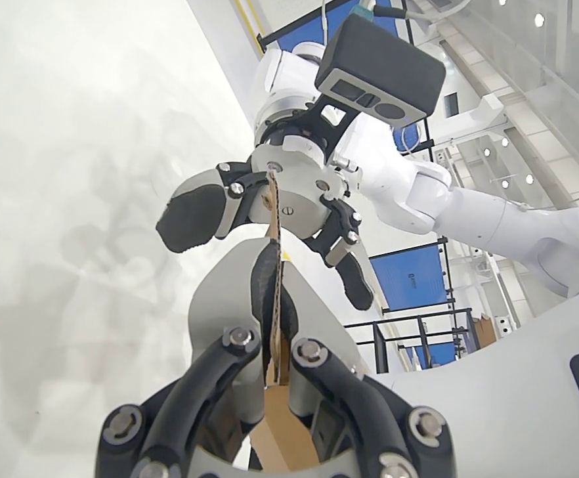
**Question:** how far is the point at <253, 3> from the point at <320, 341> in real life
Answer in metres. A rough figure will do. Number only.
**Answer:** 3.19

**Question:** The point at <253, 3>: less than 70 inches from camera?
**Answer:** nope

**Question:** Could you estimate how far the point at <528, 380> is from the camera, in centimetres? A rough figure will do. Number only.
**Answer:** 38

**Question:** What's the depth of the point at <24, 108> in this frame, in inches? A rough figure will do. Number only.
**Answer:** 9

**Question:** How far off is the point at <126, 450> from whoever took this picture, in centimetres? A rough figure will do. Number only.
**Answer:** 6

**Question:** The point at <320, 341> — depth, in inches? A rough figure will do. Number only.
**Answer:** 4

